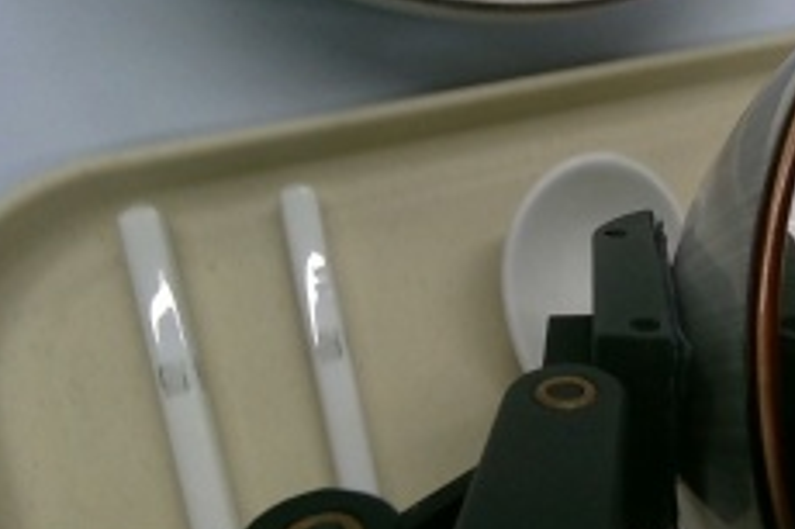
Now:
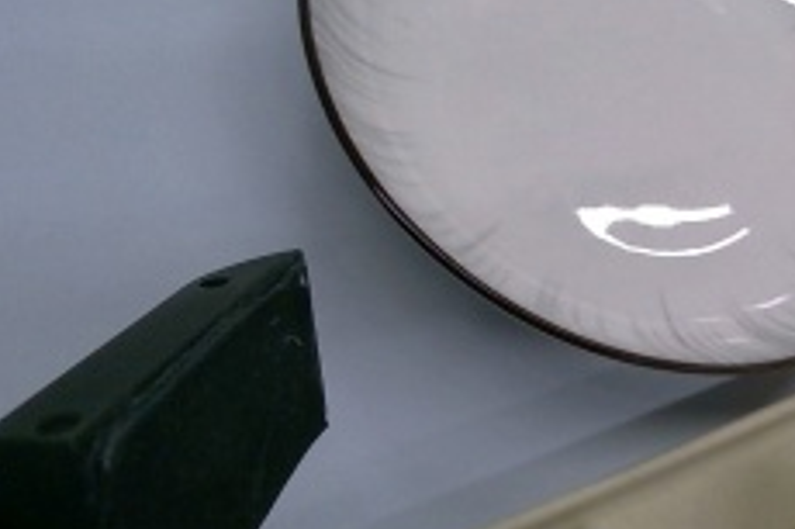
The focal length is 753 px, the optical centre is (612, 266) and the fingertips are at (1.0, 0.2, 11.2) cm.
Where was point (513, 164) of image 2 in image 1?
out of view
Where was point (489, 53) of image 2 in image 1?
out of view
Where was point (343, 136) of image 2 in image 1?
out of view
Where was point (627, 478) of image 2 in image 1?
[335, 123]
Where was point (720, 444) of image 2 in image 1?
[459, 107]
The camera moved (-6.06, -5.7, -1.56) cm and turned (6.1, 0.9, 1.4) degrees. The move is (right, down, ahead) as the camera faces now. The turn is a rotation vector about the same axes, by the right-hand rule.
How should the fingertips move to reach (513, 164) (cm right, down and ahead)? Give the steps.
Match in image 1: out of view, so can't triangulate
Estimated depth ≈ 19.4 cm
Right of the camera = (x − centre x) × depth / focal length = (513 − 612) × 19.4 / 753 = -2.6 cm
Down from the camera = (y − centre y) × depth / focal length = (164 − 266) × 19.4 / 753 = -2.6 cm
From the fingertips = (right, down, depth) − fingertips = (-2.6, -2.6, 19.4) − (1.0, 0.2, 11.2) = (-3.6, -2.8, 8.2) cm
Is that point where the fingertips would close? no
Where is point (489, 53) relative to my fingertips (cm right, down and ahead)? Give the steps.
Match in image 1: out of view, so can't triangulate
Estimated depth ≈ 20.6 cm
Right of the camera = (x − centre x) × depth / focal length = (489 − 612) × 20.6 / 753 = -3.4 cm
Down from the camera = (y − centre y) × depth / focal length = (53 − 266) × 20.6 / 753 = -5.8 cm
From the fingertips = (right, down, depth) − fingertips = (-3.4, -5.8, 20.6) − (1.0, 0.2, 11.2) = (-4.4, -6.0, 9.4) cm
Is that point where the fingertips would close? no
